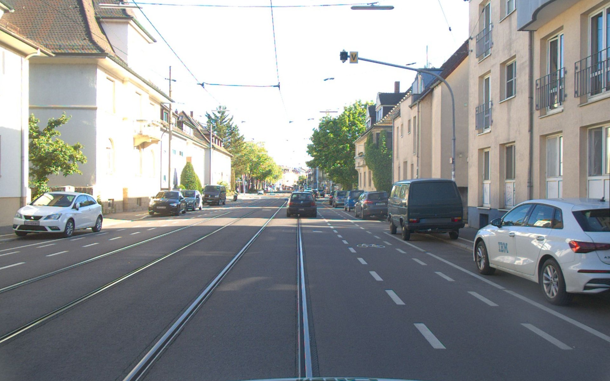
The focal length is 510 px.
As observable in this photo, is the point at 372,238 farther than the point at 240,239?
Yes

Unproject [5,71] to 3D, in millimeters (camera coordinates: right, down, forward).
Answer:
(-11602, -4197, 19554)

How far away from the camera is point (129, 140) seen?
3308 centimetres

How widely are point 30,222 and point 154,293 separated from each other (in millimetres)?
10500

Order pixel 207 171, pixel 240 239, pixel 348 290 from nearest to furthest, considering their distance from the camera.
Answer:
pixel 348 290 < pixel 240 239 < pixel 207 171

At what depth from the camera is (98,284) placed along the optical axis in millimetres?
8322

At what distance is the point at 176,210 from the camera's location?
31.0 m

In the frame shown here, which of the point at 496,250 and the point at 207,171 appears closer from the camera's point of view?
the point at 496,250

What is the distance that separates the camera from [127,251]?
12737 millimetres

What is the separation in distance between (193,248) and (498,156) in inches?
440

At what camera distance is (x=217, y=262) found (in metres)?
10.9

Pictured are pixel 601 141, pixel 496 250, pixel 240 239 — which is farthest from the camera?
pixel 240 239

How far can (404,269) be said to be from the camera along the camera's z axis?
10424mm

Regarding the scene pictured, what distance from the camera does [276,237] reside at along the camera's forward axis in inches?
650

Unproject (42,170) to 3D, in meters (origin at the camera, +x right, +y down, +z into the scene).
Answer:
(-12.79, -0.75, 24.57)

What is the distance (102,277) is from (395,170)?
98.8 feet

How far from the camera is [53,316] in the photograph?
20.4ft

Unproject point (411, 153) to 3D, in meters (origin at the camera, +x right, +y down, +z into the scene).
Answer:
(6.37, -2.05, 32.09)

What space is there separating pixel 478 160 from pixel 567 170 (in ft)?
21.9

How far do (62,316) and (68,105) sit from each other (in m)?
25.4

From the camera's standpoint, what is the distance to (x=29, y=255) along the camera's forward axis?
12081mm

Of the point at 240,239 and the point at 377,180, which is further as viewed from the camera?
the point at 377,180

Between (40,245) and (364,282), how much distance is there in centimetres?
1030
